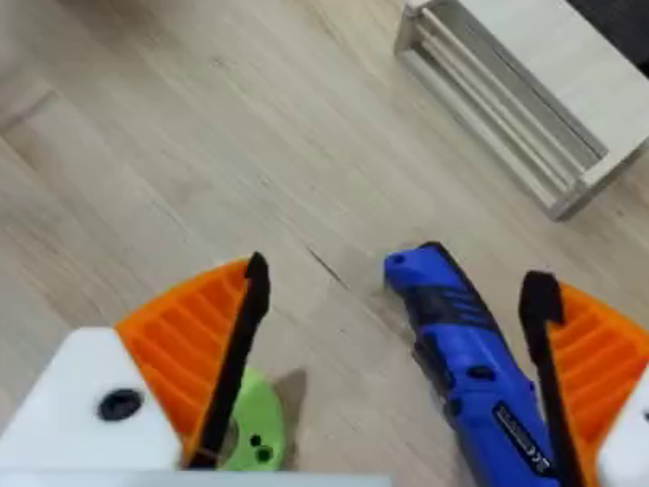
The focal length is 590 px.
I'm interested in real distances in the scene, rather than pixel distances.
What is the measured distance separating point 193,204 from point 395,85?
178 millimetres

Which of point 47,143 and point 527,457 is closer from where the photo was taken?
point 527,457

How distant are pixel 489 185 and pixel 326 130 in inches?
4.93

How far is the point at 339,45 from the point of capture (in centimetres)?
46.0

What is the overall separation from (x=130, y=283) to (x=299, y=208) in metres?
0.116

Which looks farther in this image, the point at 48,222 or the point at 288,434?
the point at 48,222

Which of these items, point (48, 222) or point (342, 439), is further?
point (48, 222)

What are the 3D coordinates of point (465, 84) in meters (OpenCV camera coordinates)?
(0.107, -0.121, 0.440)

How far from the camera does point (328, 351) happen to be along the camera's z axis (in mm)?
368

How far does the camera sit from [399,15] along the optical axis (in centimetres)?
47.7

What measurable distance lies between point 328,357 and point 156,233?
0.135 metres

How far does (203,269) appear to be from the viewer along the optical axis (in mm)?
381

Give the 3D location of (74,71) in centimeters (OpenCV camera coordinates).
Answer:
(-17.2, -11.9, 42.8)

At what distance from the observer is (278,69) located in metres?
0.445

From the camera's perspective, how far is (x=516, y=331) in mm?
383

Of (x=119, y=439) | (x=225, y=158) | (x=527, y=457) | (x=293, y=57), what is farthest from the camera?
(x=293, y=57)

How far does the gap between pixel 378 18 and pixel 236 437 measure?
0.335 m

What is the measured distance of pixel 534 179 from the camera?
1.373 feet

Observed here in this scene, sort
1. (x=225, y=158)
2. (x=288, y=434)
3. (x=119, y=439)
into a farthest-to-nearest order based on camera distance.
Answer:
(x=225, y=158) > (x=288, y=434) > (x=119, y=439)

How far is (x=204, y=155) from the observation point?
0.413 metres

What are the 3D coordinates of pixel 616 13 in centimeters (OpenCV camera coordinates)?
(90.3, -71.4, 175.0)

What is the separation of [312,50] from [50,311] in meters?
0.258

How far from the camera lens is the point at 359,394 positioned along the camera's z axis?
1.181ft
